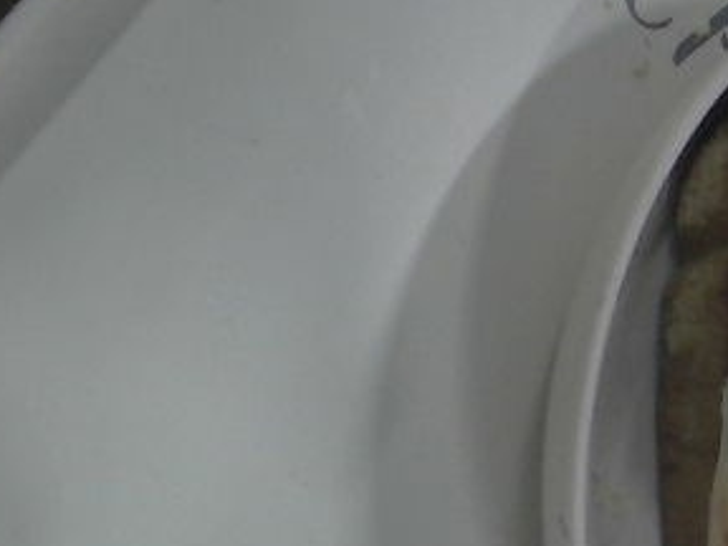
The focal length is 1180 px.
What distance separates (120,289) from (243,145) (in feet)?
0.103

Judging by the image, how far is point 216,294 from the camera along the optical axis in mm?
190

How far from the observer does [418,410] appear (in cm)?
21.2

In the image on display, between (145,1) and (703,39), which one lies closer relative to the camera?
(145,1)

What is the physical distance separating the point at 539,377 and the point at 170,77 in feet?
0.301

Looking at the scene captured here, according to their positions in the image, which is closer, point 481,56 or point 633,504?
point 481,56

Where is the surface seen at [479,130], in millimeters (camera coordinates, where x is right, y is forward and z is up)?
(21, 216, 26)

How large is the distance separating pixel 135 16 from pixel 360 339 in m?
0.067

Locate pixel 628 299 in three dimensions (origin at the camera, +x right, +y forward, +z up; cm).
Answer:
(5.1, 23.4, -0.5)

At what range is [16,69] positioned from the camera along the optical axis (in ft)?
0.551

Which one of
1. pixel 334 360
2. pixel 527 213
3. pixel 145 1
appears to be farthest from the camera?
pixel 527 213

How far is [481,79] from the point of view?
0.216 m

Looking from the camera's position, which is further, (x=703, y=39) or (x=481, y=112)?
(x=703, y=39)

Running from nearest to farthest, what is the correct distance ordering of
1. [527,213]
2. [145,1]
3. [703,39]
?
[145,1], [527,213], [703,39]

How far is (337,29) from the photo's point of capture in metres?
0.199

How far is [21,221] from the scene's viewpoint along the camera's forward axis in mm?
173

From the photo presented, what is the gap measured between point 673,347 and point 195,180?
0.336 ft

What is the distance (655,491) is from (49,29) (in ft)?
0.492

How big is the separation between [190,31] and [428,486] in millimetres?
91

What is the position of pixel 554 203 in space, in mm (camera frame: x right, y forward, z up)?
(36, 226, 13)

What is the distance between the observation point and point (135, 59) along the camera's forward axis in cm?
18.1

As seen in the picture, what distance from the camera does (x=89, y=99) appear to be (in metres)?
0.177

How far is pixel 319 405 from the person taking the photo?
20.1 cm
